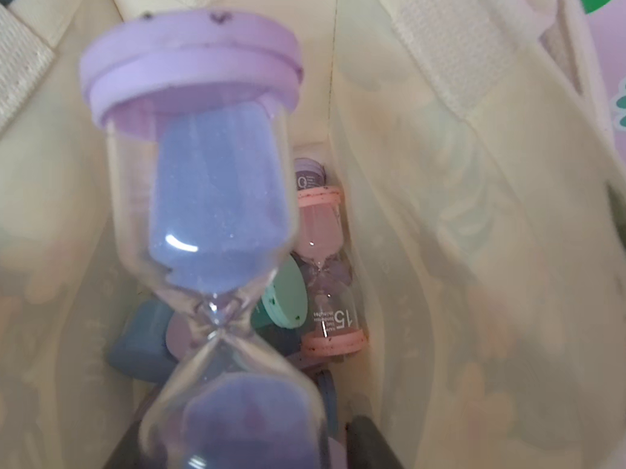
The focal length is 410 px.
Can you tell how far the surface at (24, 243) is from the camera? Tell me briefly.
Approximately 5.8 in.
Can you tell how far the surface at (189, 393) is from the camera? Tell me briefly.
Approximately 2.9 in.
Can you tell how far the surface at (190, 402) is from the camera? Tell me briefly.
Approximately 2.9 in.
Can you tell how far the surface at (486, 33) is from the camera? Tell me briefly.
Approximately 5.0 in.
Can you tell how far the surface at (355, 28) is from the camera? Tell me briefly.
Approximately 7.6 in.
Can you tell how far the surface at (375, 335) is from the camera? Tell me briefly.
Approximately 10.1 in.
